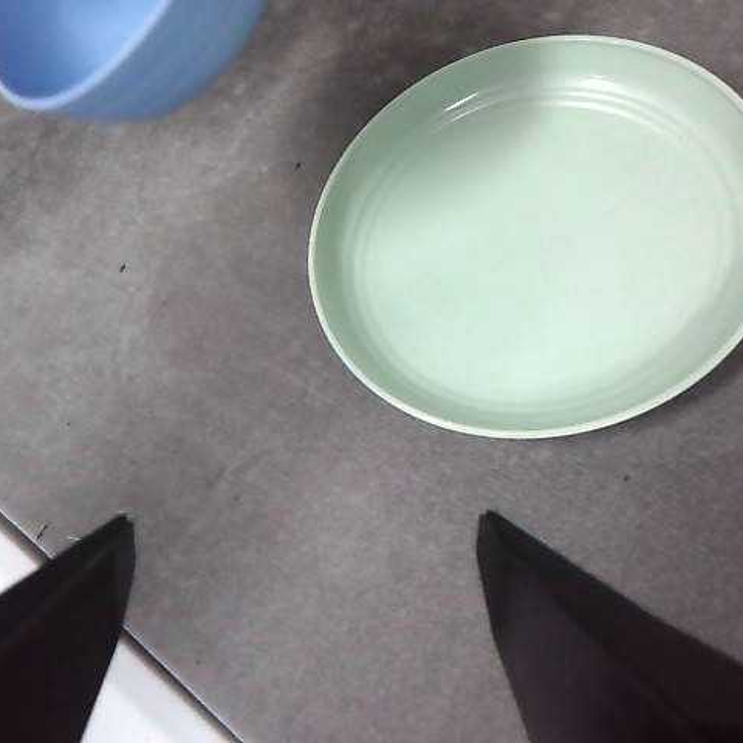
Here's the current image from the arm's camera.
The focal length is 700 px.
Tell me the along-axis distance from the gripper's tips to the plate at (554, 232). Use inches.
8.9 inches
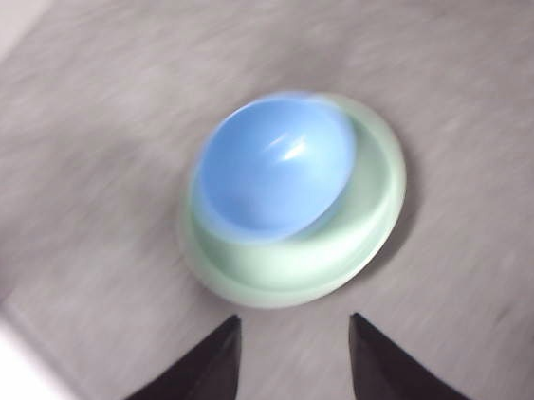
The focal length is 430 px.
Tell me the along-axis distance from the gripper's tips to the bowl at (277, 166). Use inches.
11.5 inches
